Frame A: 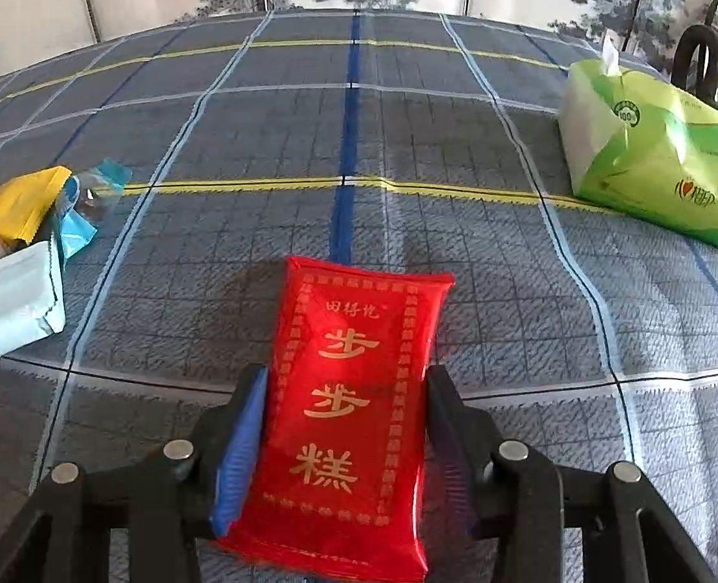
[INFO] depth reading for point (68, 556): 4.2 centimetres
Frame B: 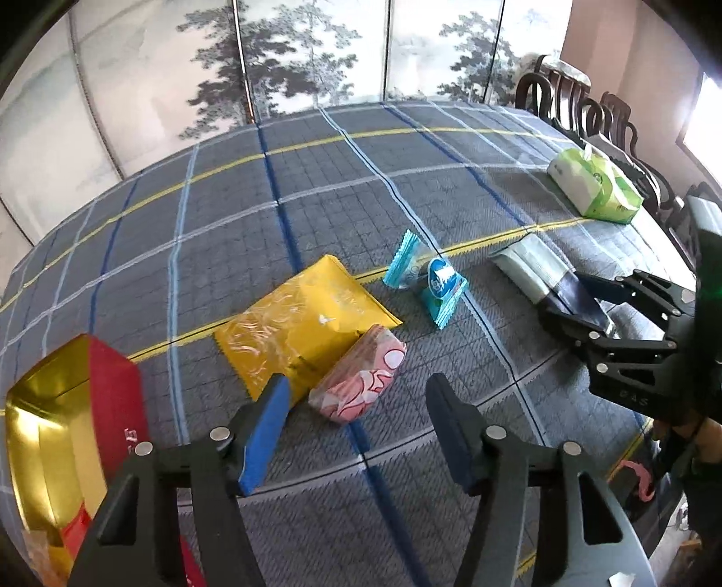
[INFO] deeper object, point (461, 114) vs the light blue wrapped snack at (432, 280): point (461, 114)
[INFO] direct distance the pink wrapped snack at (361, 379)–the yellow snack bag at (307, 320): 4.8 centimetres
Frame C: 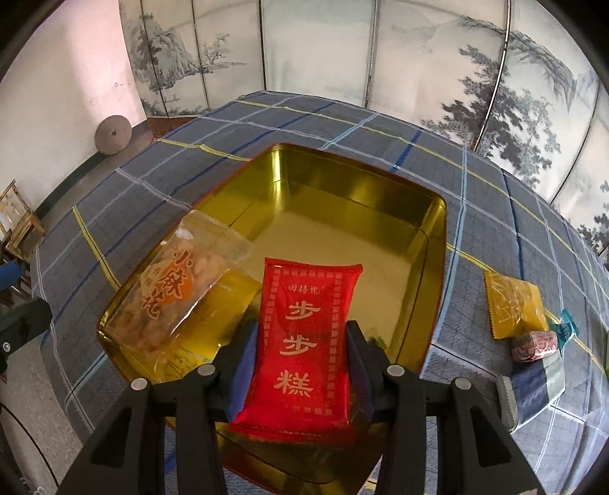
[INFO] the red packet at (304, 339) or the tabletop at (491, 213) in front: the red packet
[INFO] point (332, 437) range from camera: 8.7 centimetres
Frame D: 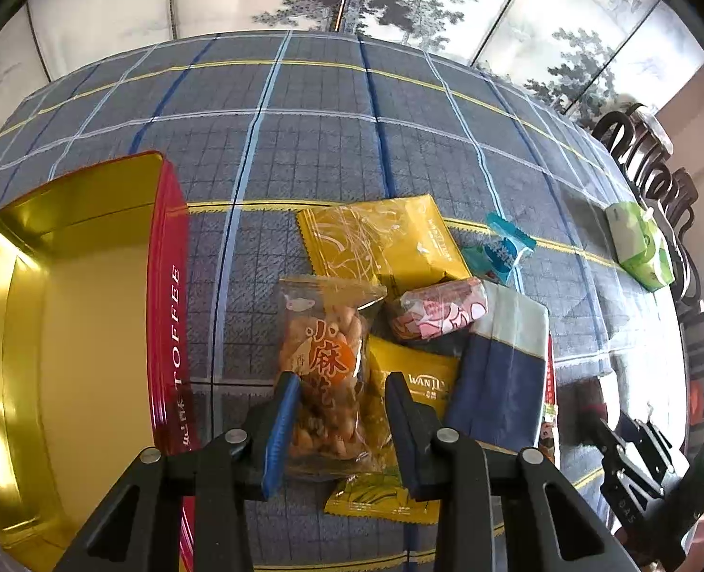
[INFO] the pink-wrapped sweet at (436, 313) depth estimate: 13.8 centimetres
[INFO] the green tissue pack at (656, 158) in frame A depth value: 15.2 centimetres
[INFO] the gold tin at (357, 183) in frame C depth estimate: 21.1 centimetres
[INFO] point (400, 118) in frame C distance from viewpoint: 76.5 centimetres
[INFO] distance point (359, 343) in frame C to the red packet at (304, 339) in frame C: 2.9 centimetres
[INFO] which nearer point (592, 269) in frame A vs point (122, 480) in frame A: point (122, 480) in frame A
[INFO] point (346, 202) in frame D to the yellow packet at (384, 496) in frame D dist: 17.6 centimetres
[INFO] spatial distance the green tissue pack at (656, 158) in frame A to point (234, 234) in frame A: 21.1 centimetres
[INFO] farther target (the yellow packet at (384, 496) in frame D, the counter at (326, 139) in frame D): the counter
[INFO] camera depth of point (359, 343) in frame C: 9.5 centimetres
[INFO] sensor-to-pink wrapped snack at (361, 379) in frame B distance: 12.2 centimetres
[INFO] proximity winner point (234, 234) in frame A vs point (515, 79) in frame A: point (234, 234) in frame A
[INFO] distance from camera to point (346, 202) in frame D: 18.8 centimetres
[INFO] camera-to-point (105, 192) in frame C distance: 26.8 centimetres
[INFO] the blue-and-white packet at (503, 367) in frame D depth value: 13.2 centimetres
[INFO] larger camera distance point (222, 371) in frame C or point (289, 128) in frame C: point (289, 128) in frame C
